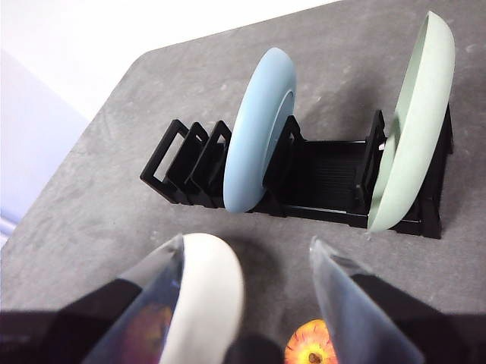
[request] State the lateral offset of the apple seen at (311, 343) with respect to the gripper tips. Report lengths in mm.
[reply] 53 to the right
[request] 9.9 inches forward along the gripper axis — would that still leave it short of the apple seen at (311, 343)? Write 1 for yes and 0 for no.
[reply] 0
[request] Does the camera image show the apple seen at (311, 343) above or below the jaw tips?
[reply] below
